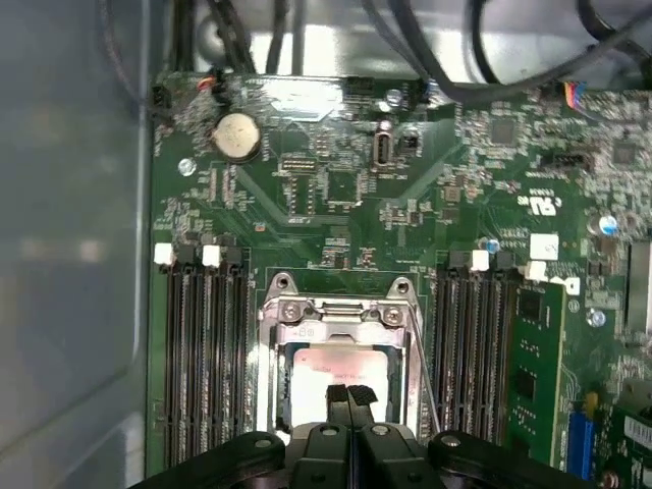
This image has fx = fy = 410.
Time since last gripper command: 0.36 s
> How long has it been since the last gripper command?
0.36 s
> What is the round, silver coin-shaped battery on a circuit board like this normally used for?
Powering the clock and saved settings
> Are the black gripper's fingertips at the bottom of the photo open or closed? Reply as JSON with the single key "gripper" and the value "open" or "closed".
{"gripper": "closed"}
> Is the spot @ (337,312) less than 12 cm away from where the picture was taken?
No
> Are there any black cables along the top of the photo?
Yes, several black cables run along the top.
